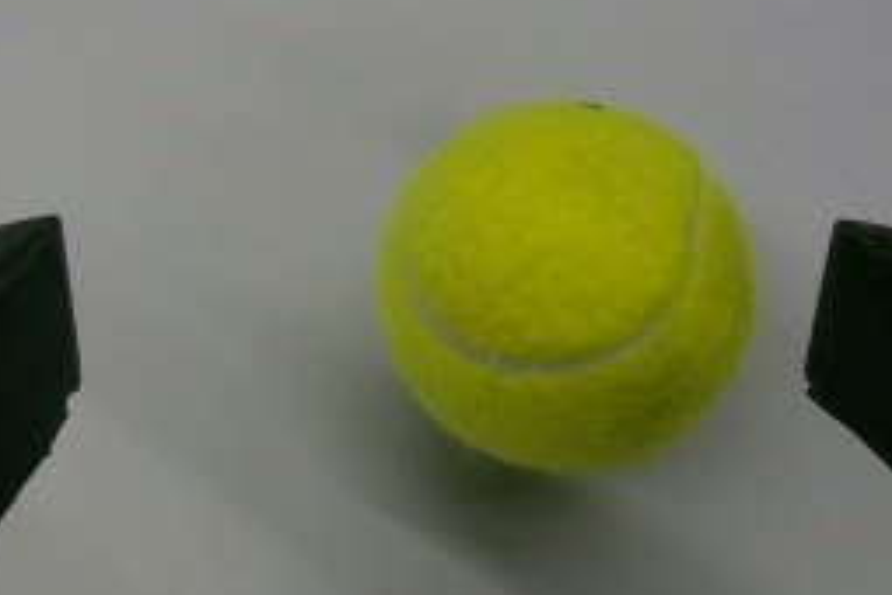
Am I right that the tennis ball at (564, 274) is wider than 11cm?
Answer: No
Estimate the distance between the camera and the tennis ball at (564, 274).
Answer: 11.0cm from the camera.
